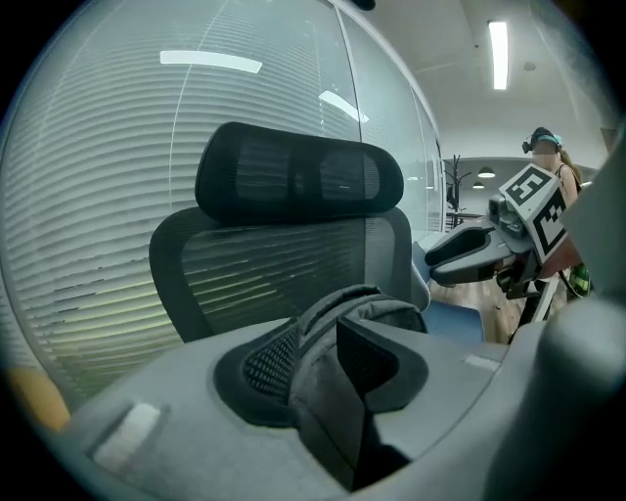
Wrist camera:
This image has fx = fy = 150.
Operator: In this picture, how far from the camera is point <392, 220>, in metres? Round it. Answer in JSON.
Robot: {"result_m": 0.36}
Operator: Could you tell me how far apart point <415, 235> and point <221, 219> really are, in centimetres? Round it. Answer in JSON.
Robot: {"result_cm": 116}
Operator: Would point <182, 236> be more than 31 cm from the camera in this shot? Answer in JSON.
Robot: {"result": false}
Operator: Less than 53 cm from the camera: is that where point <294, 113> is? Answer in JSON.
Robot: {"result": true}
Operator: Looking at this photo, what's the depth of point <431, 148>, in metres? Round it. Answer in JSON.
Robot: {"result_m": 1.32}
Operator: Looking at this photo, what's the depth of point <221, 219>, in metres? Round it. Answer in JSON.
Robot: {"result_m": 0.18}
